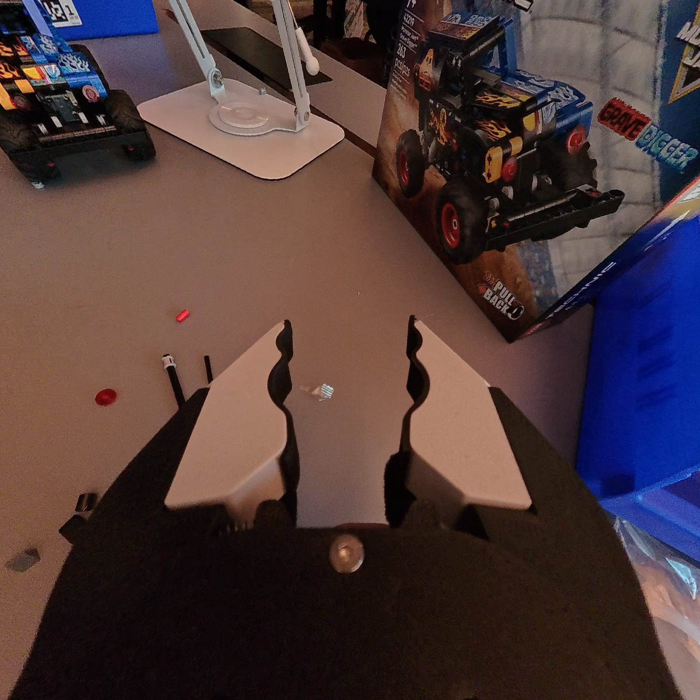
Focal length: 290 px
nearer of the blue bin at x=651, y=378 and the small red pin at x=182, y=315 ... blue bin
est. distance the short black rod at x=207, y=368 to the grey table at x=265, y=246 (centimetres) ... 13.4
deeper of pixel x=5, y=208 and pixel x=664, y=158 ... pixel x=5, y=208
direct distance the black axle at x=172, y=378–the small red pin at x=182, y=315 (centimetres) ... 5.3
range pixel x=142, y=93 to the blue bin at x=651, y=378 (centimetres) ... 61.7
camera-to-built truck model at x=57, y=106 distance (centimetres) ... 24.8
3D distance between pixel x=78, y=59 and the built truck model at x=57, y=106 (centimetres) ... 4.3
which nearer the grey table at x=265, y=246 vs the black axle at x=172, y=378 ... black axle
